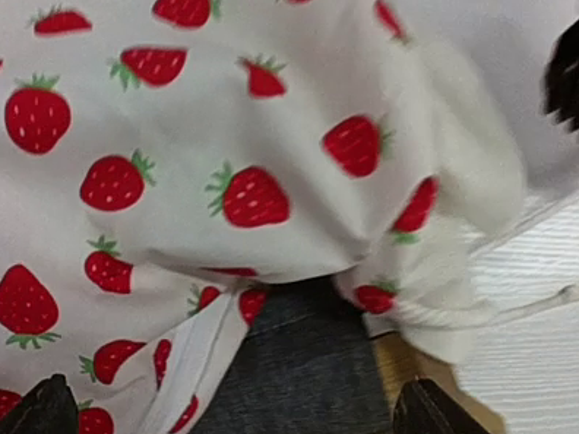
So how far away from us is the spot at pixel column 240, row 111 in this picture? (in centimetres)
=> around 12.1 cm
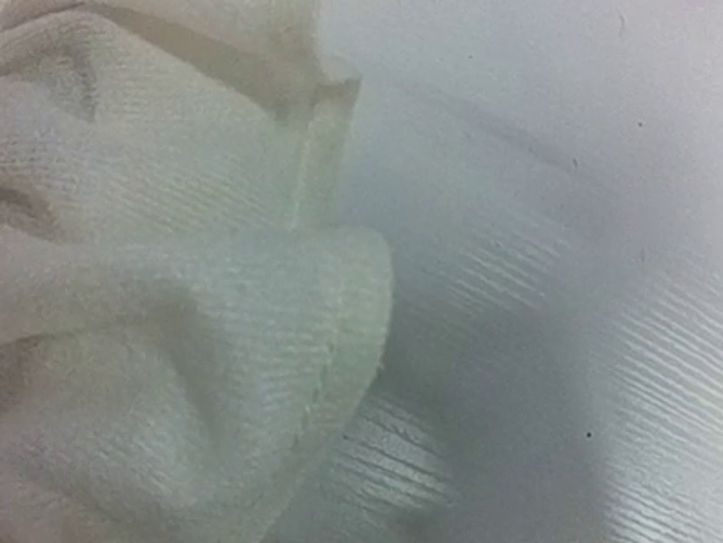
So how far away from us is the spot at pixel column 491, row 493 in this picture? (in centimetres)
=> around 19.0 cm
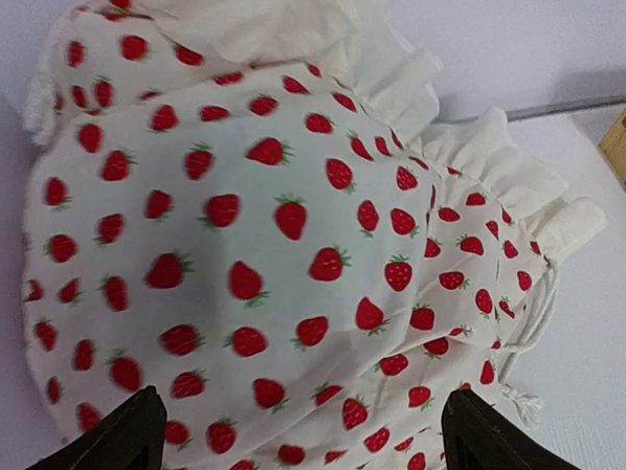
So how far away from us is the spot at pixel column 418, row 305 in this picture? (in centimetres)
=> around 21.0 cm
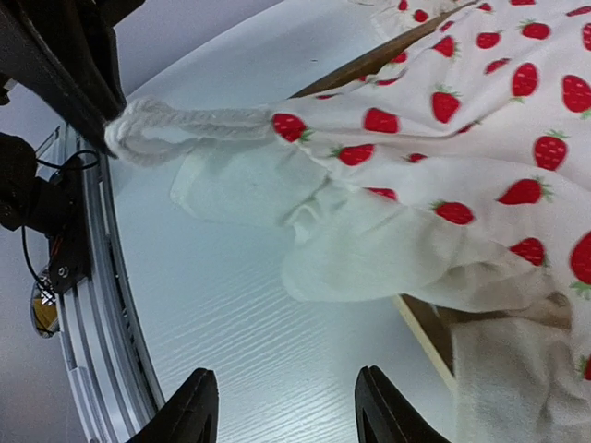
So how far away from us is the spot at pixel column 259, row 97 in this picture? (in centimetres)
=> around 34.3 cm
